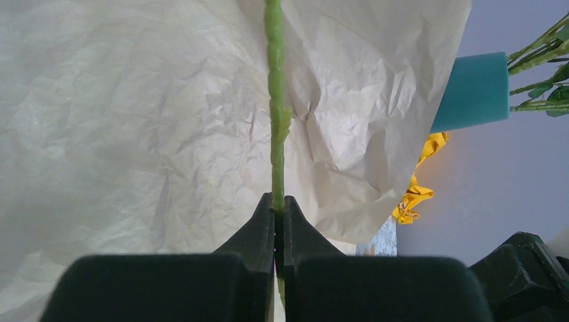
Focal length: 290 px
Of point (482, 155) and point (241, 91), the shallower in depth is point (241, 91).
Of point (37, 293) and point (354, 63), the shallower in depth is point (37, 293).
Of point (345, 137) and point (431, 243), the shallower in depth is point (345, 137).
